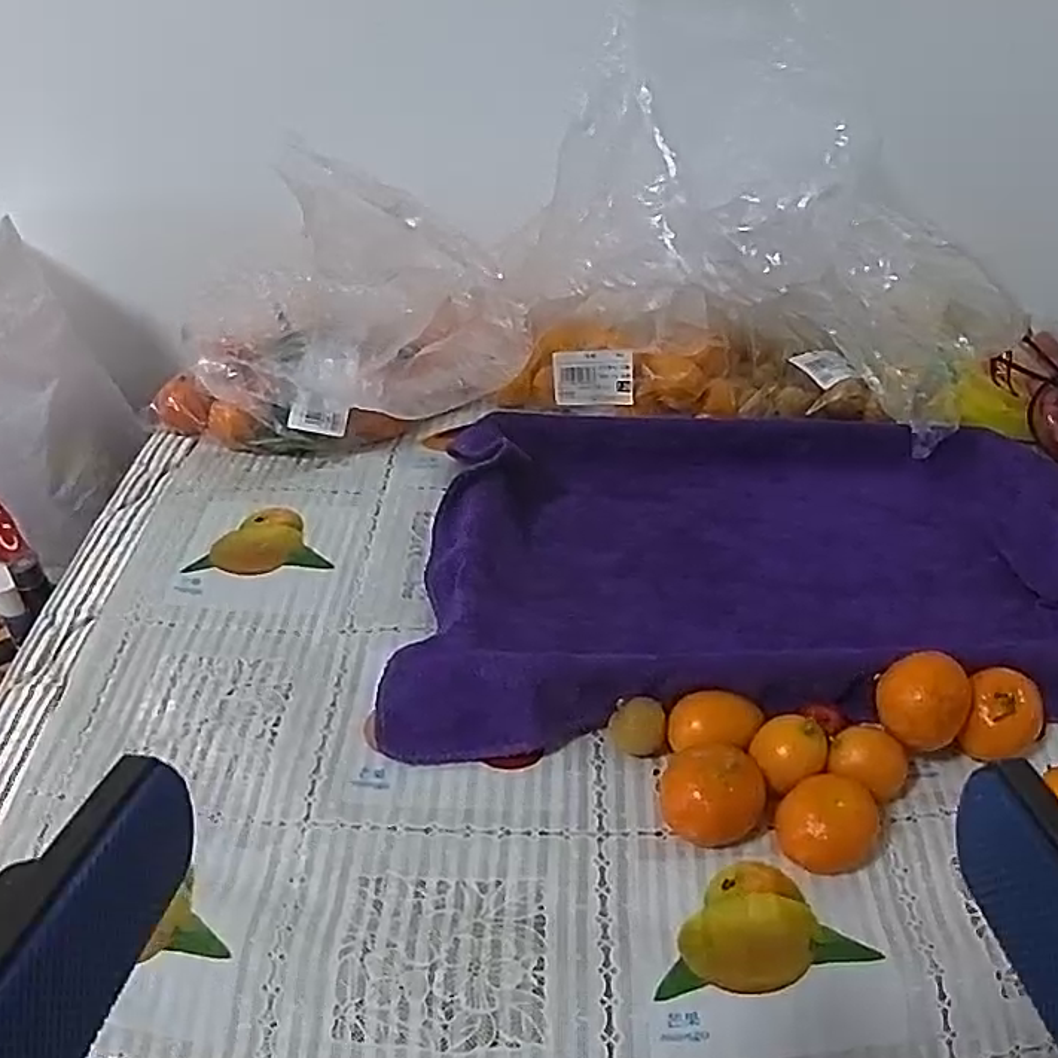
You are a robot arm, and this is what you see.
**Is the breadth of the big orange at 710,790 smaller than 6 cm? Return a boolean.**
true

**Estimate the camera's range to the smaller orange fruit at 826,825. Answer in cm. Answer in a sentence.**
It's about 33.0 cm away.

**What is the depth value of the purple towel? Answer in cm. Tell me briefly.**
49.3 cm.

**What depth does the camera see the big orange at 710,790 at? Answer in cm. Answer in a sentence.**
Its depth is about 34.2 cm.

